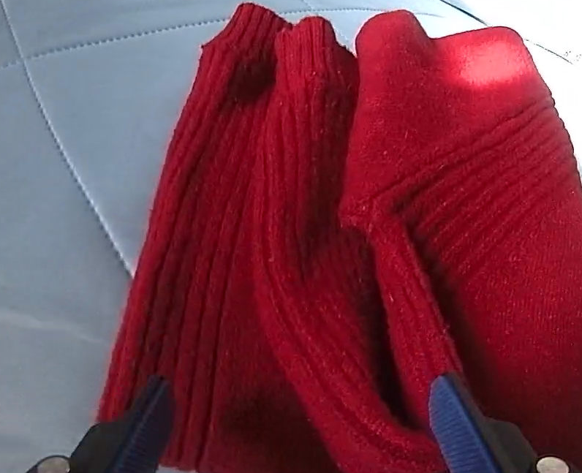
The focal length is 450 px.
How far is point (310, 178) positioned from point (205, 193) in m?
0.044

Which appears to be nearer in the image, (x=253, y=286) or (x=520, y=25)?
(x=253, y=286)

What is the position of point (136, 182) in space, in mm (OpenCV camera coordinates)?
(-76, -27, 211)

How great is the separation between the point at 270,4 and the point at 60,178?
0.242m

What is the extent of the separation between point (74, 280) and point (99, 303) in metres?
0.016

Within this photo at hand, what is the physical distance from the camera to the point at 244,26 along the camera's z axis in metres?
0.244

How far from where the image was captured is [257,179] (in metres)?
0.191

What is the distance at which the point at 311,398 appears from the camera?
0.473 ft

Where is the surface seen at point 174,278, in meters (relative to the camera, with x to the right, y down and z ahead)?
(-0.043, 0.015, 0.162)

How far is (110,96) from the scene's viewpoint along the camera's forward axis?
235mm

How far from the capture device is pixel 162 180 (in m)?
0.189

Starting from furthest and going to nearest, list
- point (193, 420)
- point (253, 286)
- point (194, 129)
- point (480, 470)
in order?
point (194, 129) → point (253, 286) → point (193, 420) → point (480, 470)

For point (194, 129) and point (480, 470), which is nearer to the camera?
point (480, 470)

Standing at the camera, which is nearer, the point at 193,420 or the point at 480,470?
the point at 480,470

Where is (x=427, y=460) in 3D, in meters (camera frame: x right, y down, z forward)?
(0.043, 0.070, 0.124)

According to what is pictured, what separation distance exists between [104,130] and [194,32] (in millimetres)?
117

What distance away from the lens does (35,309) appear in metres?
0.159

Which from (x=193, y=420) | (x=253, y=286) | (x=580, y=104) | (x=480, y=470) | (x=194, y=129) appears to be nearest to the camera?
(x=480, y=470)

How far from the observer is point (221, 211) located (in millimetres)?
183

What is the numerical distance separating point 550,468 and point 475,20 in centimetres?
59.2

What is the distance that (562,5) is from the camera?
1.599 feet

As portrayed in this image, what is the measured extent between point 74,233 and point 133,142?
0.064m

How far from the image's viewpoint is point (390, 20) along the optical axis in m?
0.239
